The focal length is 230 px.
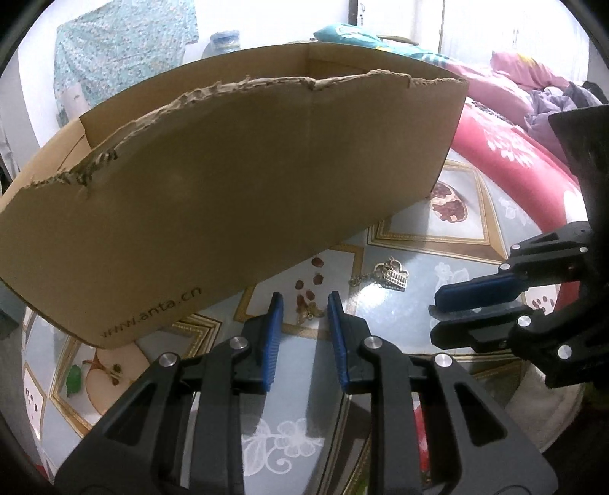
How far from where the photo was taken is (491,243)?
15.8cm

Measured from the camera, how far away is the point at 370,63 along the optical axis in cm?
17.3

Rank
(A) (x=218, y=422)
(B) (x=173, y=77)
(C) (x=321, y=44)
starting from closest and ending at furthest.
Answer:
(A) (x=218, y=422) → (B) (x=173, y=77) → (C) (x=321, y=44)

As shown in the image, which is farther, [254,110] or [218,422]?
[254,110]

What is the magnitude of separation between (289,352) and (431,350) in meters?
0.081

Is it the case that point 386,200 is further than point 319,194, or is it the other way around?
point 386,200

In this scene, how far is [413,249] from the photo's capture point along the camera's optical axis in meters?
0.157

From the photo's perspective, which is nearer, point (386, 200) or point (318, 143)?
point (318, 143)

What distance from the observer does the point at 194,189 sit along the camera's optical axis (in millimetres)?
73

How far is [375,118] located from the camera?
0.093 meters

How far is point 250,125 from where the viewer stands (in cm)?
6.8

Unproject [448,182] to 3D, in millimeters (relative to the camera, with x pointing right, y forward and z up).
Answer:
(148, 205, 63)

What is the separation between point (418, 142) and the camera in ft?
0.409

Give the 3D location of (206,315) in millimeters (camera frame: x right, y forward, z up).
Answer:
(-60, 127, -44)

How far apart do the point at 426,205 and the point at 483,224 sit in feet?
0.202

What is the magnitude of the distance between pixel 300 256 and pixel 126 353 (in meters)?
0.136

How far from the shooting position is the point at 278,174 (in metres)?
0.090

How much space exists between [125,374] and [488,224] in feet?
1.022

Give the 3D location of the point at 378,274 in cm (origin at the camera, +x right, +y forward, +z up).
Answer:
(4.6, 14.5, -2.1)

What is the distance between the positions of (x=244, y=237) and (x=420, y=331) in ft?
0.363

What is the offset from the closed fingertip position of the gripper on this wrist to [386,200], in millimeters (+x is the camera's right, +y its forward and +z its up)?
(56, 24, 64)

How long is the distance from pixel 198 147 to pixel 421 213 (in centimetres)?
17.6

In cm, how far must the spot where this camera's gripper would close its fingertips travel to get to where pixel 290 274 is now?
2.3

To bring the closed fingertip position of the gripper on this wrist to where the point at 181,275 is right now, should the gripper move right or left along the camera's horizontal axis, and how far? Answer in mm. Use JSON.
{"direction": "left", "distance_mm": 59}

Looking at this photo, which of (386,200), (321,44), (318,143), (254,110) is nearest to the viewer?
(254,110)

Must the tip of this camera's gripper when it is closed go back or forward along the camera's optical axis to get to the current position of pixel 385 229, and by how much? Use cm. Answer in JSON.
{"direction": "forward", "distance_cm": 3.9}

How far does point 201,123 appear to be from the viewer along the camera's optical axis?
5.8cm
